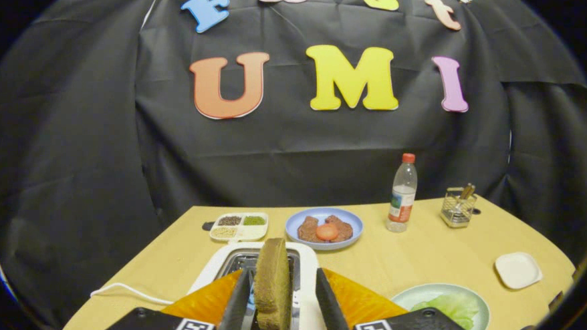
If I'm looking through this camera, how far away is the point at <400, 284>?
approx. 30.6cm
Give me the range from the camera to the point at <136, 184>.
approx. 70.6cm
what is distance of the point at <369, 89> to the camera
approx. 77.2cm
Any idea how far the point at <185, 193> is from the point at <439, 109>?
approx. 117.9cm
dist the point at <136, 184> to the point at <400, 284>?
approx. 95.1cm
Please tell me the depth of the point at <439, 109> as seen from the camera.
approx. 76.6cm
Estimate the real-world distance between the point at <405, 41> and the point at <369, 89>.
approx. 37.3cm
